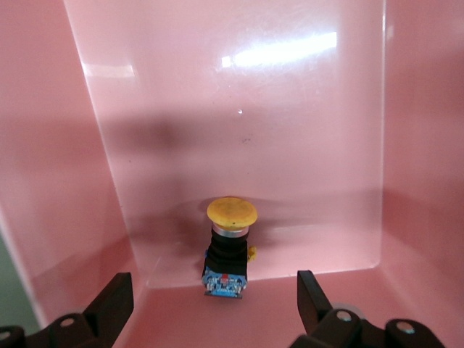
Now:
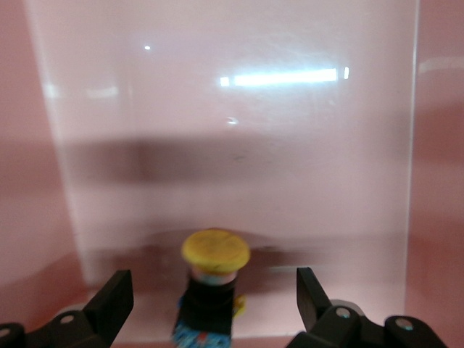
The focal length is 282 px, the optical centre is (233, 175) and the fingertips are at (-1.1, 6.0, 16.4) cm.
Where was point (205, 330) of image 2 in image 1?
[226, 272]
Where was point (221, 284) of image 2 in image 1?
[237, 237]
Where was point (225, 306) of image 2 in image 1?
[241, 253]
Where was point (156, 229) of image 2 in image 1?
[184, 199]
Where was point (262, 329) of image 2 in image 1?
[270, 272]
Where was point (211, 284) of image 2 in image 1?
[229, 237]
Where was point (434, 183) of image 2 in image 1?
[399, 143]
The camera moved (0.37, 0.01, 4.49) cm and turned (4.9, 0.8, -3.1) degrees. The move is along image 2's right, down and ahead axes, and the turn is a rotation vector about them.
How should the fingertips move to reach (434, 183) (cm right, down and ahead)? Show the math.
Same point in image 1: (399, 143)
Lens distortion: small
Without the rotation = (399, 143) rotated by (-4.9, -0.8, 3.1) degrees = (394, 176)
Disparity in x = 394 − 434 = -40 px
Pixels from centre = 394 − 233 = 161 px
Depth = (focal length × move right − pixels from centre × move ahead) ÷ disparity = (282 × 0.37 − 161 × 4.49) ÷ (-40) = (104.34 − 722.89) ÷ (-40) = -618.55 ÷ (-40) = 15.5 cm
Right of the camera ≈ 11.2 cm
Down from the camera ≈ 0.4 cm
From the fingertips = (right, down, depth) − fingertips = (11.2, 0.4, 15.5) − (-1.1, 6.0, 16.4) = (12.3, -5.6, -0.9) cm
Is that point where the fingertips would close? no
